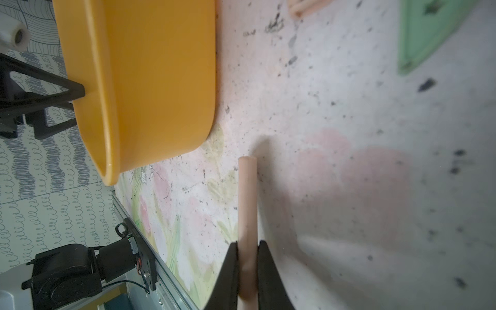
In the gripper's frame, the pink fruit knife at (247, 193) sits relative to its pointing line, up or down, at 3 cm up.
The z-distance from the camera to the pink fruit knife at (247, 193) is 9 cm.
